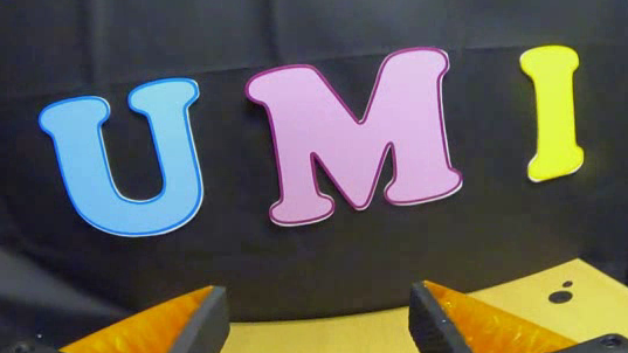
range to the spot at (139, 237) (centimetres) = 69
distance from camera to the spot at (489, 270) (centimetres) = 74
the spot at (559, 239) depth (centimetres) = 74
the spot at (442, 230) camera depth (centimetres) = 70
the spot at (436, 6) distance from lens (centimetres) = 60
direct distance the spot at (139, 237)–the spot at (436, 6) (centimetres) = 76
